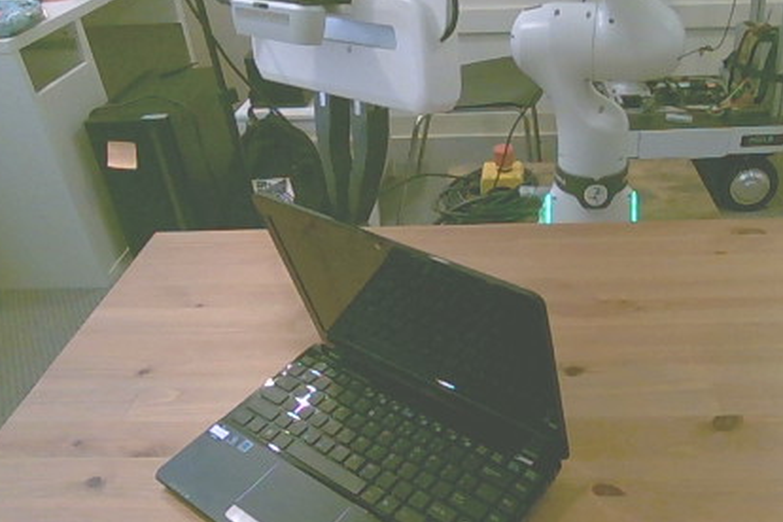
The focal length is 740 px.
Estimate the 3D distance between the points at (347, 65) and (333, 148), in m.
0.077
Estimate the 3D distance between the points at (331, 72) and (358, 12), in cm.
5.3
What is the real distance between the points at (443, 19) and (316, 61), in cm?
12.2
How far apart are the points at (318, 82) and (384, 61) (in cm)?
7.9
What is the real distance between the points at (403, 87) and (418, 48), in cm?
3.0
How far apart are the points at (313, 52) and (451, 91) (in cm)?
12.2
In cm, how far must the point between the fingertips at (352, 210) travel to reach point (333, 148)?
5.1
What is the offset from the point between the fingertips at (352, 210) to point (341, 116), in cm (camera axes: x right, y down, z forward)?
-0.5, -7.1, -2.1
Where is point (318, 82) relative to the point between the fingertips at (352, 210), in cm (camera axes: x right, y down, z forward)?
-1.7, -9.1, -4.5
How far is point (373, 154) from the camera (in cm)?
55.2
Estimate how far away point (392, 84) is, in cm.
49.3
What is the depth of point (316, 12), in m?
0.530
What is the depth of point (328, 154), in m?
0.574
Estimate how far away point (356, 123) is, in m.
0.541
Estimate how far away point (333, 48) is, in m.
0.524
